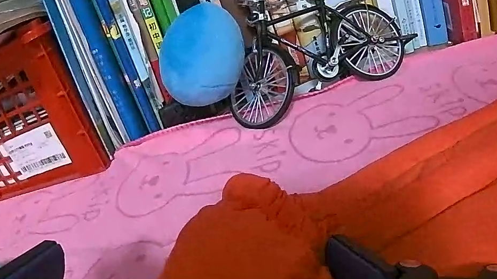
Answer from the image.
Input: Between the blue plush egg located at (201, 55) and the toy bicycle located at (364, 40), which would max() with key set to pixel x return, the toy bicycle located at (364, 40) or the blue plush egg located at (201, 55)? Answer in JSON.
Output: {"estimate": "the toy bicycle"}
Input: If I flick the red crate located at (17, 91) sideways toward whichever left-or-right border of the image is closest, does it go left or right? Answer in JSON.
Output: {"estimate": "left"}
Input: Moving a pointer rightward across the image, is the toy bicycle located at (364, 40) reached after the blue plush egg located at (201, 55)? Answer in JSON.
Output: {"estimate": "yes"}
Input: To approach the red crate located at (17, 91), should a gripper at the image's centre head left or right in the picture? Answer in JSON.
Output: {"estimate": "left"}
